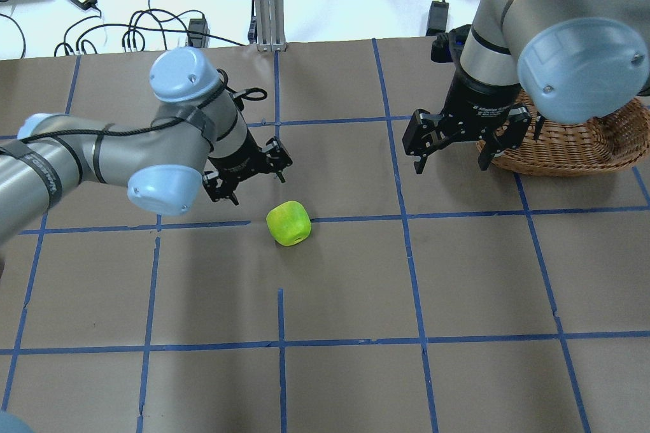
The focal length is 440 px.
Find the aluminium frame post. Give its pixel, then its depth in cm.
(270, 33), 102.1 cm
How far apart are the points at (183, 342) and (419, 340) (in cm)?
41.6
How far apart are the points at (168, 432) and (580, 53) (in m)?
0.74
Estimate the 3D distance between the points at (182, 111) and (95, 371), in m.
0.52
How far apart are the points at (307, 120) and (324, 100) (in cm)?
6.2
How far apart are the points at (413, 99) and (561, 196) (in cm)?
35.8
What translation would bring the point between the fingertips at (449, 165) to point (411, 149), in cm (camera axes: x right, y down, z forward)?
-7.1, -1.4, -4.9
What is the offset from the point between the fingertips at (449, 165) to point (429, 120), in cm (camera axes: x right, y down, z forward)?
-5.9, -4.5, -8.3
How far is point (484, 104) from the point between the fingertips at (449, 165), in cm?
15.4
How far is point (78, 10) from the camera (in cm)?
129.0
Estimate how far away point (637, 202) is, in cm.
86.2
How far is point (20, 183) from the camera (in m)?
0.42
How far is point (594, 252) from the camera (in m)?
0.83
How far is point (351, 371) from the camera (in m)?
0.76
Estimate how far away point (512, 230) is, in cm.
84.8
